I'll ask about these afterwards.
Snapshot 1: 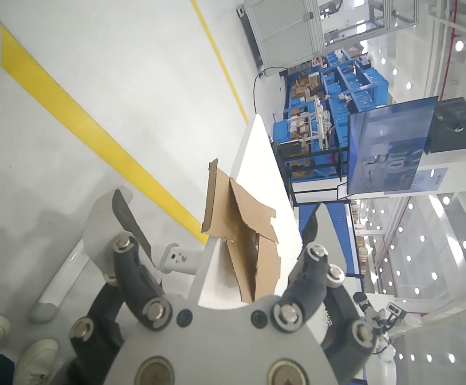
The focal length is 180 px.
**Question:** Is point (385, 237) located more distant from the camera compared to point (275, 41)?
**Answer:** yes

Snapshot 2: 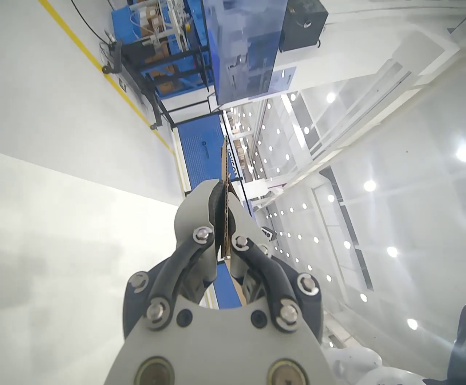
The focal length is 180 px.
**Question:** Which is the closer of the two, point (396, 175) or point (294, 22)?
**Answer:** point (294, 22)

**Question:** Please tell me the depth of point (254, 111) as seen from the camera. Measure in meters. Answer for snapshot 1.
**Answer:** 2.35 m

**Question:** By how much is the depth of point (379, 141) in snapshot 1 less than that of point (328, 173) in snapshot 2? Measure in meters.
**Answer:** 3.37 m

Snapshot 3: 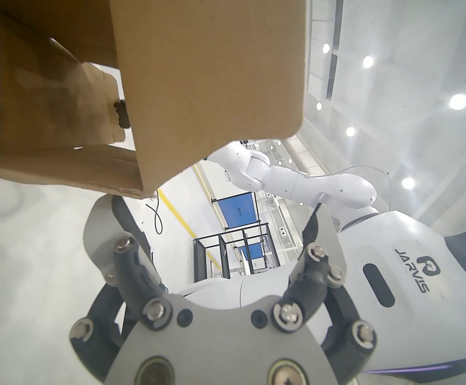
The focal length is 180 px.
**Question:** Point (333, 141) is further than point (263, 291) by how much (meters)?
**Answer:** 4.09 m

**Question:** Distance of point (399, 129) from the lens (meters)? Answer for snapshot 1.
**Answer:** 1.77 m

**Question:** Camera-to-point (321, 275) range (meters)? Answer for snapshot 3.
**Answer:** 0.07 m

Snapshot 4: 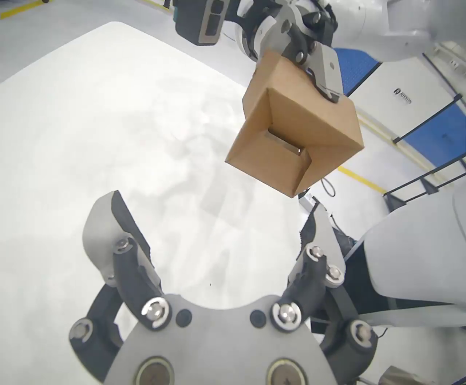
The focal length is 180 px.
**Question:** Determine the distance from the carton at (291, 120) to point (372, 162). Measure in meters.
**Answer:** 2.87 m

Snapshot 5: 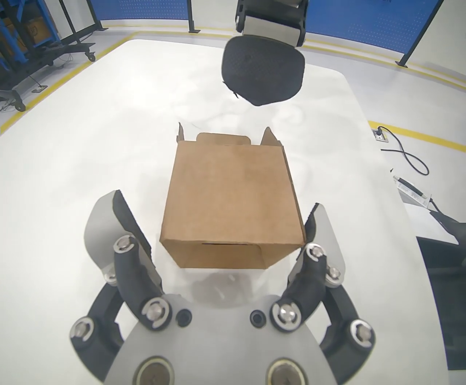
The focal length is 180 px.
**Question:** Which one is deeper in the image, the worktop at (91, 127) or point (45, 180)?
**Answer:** the worktop at (91, 127)

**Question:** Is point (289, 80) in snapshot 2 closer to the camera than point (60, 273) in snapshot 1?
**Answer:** no

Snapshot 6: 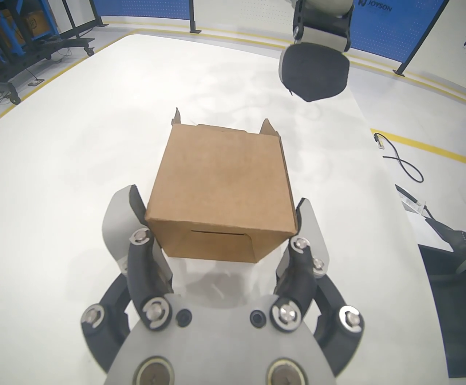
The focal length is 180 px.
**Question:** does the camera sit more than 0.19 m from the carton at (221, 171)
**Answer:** no

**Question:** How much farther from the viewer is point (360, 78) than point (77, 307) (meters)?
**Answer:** 1.79 m

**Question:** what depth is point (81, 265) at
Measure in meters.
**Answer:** 0.14 m

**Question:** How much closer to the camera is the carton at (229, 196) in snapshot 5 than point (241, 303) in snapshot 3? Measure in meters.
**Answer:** 0.28 m

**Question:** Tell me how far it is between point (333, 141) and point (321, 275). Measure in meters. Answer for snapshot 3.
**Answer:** 5.46 m

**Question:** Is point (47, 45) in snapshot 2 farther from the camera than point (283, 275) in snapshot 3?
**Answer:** yes

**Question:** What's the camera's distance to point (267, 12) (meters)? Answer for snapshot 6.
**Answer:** 2.04 m

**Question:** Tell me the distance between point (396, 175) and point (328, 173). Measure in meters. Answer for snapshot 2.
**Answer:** 1.97 m

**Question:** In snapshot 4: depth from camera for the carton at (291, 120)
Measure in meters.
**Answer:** 0.13 m

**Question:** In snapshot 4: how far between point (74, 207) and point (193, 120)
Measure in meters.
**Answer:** 0.28 m

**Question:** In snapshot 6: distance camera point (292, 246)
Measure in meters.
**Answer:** 0.09 m

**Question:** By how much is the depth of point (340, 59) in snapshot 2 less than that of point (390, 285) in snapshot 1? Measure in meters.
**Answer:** 1.46 m

